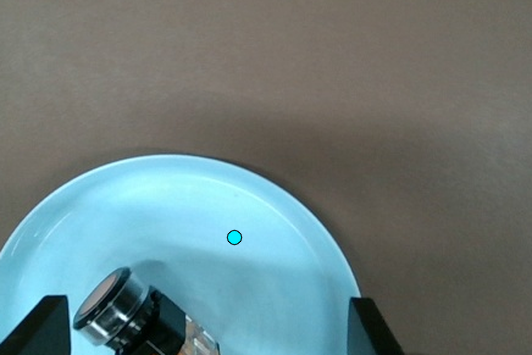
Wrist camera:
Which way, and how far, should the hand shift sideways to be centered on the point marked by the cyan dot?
right by 9 mm

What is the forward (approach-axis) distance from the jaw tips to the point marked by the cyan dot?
71 mm

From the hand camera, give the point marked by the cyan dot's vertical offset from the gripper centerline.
up by 10 mm

